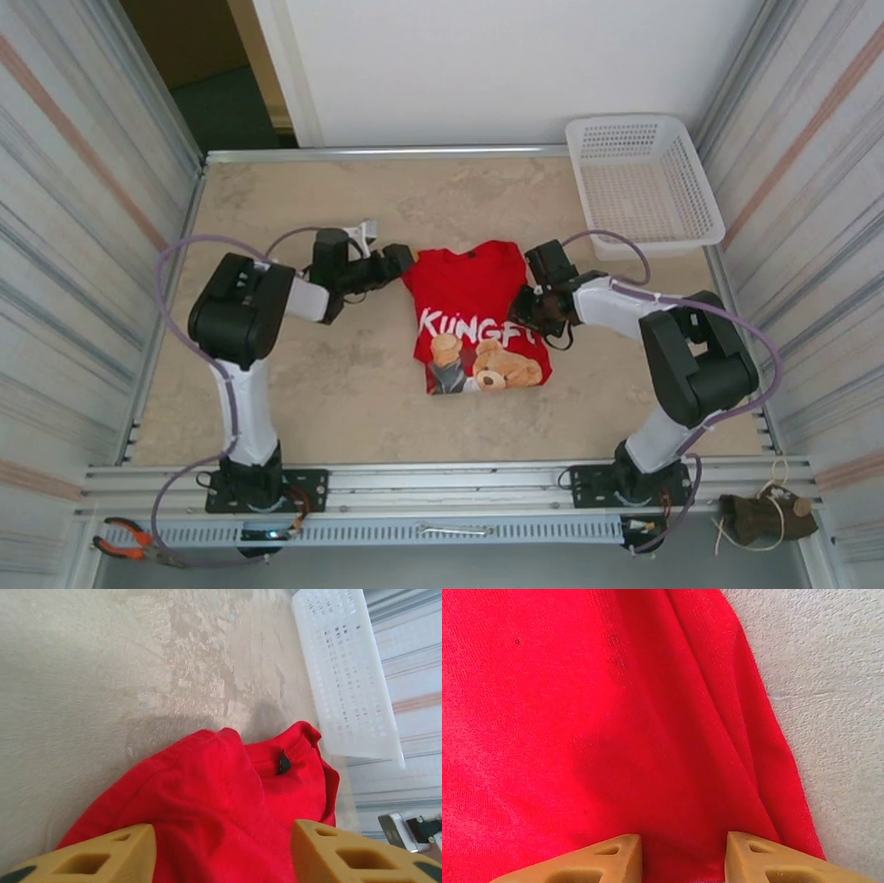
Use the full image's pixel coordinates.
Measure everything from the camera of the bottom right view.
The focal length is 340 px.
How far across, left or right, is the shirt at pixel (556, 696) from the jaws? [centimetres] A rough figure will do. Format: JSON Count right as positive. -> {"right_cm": -3}
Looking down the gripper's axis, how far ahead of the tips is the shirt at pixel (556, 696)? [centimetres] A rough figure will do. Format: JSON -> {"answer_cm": 1}
